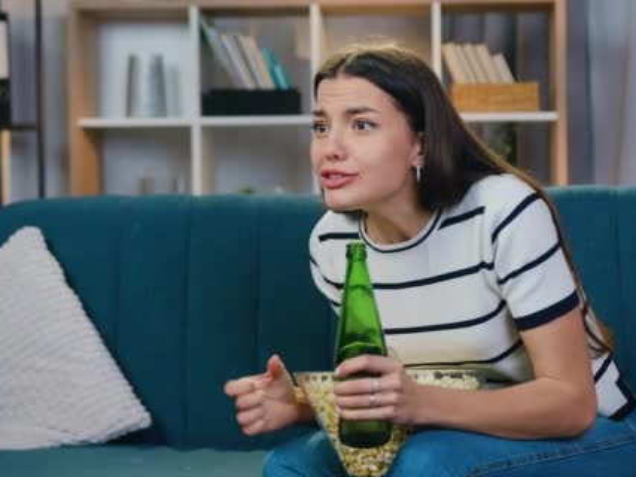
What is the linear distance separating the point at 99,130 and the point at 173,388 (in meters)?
2.09

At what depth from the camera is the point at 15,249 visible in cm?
202

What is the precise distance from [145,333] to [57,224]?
26 cm

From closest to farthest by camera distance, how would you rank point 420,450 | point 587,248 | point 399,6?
point 420,450
point 587,248
point 399,6

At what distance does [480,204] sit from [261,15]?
245 centimetres

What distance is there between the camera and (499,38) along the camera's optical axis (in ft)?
12.1

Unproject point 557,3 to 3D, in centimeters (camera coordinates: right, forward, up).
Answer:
(71, 342, 69)

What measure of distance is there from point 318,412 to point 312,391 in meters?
0.03

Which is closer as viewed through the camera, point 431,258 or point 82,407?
point 431,258

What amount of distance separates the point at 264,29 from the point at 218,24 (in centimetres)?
16

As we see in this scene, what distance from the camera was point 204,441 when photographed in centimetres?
195

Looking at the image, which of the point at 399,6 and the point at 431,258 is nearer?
the point at 431,258

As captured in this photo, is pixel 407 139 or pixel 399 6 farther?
pixel 399 6

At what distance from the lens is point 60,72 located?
13.5 ft

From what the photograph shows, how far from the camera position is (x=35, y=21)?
4.06 m

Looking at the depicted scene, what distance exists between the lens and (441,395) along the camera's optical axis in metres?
1.23

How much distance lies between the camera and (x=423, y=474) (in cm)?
119

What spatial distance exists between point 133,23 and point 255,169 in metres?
0.64

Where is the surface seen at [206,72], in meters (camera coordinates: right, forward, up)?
(-0.36, 3.84, 0.54)

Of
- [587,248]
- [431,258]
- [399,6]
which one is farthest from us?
[399,6]

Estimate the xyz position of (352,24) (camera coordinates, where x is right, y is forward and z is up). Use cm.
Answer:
(12, 392, 72)

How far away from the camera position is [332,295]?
5.30ft

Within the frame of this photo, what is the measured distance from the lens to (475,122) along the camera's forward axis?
12.0ft
